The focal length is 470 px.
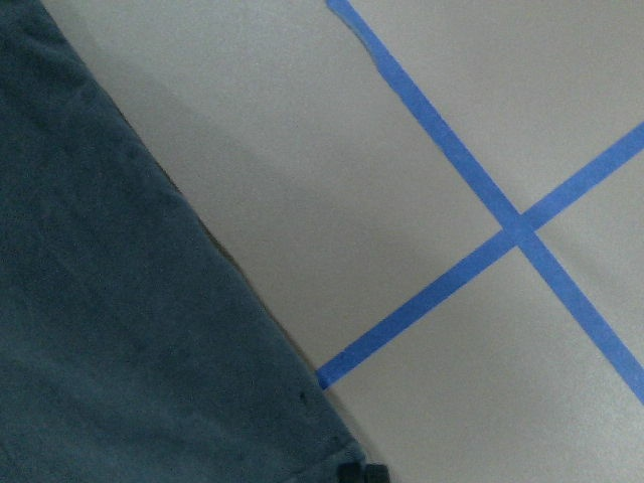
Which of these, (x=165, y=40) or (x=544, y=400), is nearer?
(x=544, y=400)

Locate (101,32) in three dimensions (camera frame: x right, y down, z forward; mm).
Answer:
(-116, -109, 243)

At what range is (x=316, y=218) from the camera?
0.754ft

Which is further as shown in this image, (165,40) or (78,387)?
(165,40)

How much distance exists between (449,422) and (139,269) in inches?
6.50

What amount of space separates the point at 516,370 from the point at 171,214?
181 mm

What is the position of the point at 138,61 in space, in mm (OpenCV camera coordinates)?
(-96, -92, 241)

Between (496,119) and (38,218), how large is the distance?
22.6 centimetres

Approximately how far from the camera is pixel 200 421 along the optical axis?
0.696 ft

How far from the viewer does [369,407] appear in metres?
0.23

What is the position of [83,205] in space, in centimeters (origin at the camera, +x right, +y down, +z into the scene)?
(-11.7, -1.7, 22.6)

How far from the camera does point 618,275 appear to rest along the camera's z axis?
0.705ft

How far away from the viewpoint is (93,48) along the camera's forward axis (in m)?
0.24

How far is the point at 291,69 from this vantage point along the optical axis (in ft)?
0.76

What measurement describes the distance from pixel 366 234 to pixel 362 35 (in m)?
0.10

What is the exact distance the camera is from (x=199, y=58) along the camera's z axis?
23.7cm

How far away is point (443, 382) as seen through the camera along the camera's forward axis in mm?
223

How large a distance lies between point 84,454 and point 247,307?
0.10 meters

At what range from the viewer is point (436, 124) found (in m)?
0.22

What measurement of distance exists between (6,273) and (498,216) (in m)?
0.24
